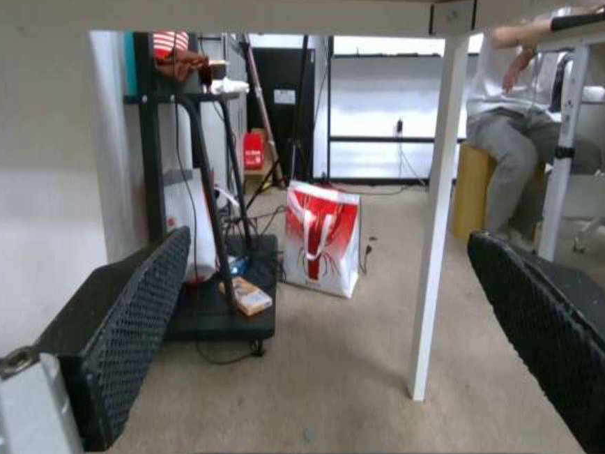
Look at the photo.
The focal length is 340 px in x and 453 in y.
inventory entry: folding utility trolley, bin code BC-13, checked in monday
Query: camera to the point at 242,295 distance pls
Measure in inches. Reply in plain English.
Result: I'd say 44 inches.
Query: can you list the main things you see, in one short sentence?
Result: there's a black cart with items on it, a red and white bag, a white table leg, cables, a seated person in grey trousers and two black gripper jaws.
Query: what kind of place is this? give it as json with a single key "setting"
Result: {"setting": "indoor workspace or lab"}
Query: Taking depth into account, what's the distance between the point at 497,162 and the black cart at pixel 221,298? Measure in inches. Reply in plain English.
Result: I'd say 56 inches.
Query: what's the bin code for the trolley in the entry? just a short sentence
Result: the trolley's bin code is BC-13.
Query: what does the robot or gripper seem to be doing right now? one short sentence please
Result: it seems to be looking out from under a table with its jaws open and nothing held between them, though the exact task isn't clear.
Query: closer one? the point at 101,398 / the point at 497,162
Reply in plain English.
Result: The point at 101,398 is closest.
